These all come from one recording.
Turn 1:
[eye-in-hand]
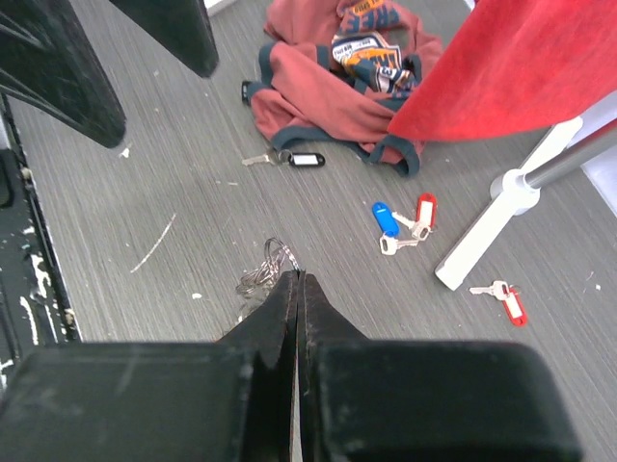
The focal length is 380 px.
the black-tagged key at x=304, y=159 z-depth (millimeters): 471
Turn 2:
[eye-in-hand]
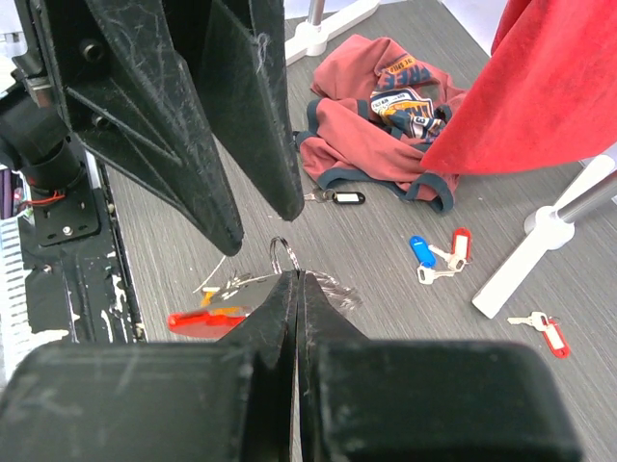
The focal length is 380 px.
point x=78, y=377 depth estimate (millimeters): 33
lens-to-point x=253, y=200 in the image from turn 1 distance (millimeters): 446
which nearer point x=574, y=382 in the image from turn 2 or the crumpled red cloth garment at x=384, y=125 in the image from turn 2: point x=574, y=382 in the image from turn 2
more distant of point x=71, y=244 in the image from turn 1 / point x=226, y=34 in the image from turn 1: point x=226, y=34 in the image from turn 1
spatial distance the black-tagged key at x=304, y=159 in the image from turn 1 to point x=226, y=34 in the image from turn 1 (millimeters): 220
